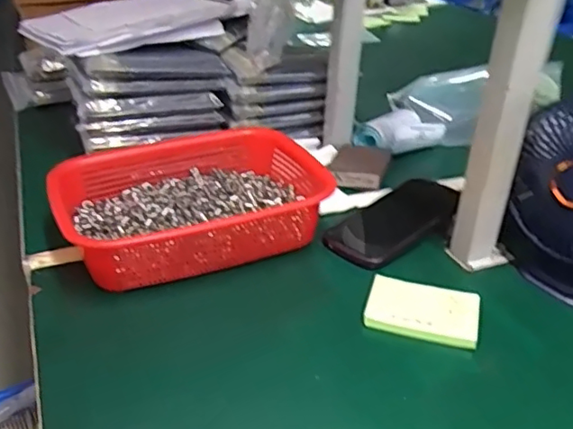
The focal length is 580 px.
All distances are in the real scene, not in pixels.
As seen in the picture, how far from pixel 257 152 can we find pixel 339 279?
226 mm

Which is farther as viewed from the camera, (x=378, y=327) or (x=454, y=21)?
(x=454, y=21)

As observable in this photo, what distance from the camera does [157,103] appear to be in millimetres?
787

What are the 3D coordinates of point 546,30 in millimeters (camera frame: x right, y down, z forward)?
(218, -155, 531)

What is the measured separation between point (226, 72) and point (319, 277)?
35.9 centimetres

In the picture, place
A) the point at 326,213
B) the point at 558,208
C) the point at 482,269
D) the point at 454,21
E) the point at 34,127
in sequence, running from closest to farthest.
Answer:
1. the point at 558,208
2. the point at 482,269
3. the point at 326,213
4. the point at 34,127
5. the point at 454,21

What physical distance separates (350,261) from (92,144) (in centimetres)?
38.8

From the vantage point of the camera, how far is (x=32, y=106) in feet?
3.648

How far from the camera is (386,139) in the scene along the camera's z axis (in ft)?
2.844

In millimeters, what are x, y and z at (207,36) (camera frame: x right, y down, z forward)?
(-112, -250, 836)

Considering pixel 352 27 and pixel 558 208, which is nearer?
pixel 558 208

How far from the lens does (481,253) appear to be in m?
0.636

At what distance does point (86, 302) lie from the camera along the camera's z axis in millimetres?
567

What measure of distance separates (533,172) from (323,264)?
0.219 metres

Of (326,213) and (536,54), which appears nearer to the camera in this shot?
(536,54)

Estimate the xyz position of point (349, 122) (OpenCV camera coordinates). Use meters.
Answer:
(0.089, -0.133, 0.876)

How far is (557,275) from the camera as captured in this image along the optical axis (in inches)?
23.53

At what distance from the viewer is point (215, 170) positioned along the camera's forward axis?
73.1cm

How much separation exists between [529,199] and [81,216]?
0.470m

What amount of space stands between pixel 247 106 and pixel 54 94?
0.534m

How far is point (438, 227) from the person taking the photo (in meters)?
0.675

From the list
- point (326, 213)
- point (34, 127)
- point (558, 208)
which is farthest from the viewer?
point (34, 127)

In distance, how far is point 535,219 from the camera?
1.905ft
